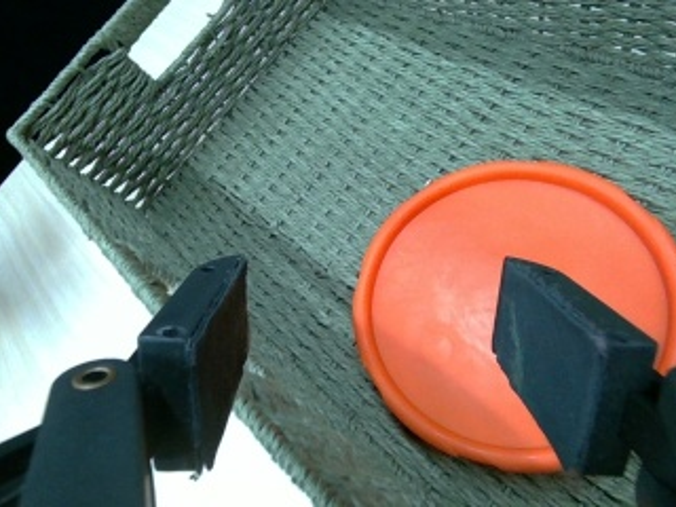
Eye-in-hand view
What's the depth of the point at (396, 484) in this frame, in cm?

Around 20.8 centimetres.

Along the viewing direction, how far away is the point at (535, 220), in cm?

The point at (535, 220) sits about 23.5 centimetres away.

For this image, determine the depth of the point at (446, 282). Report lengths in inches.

It's about 9.4 inches away.

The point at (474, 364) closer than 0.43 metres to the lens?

yes

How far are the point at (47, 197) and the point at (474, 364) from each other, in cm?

approx 44.1 centimetres

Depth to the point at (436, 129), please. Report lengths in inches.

Estimated at 11.6 inches.

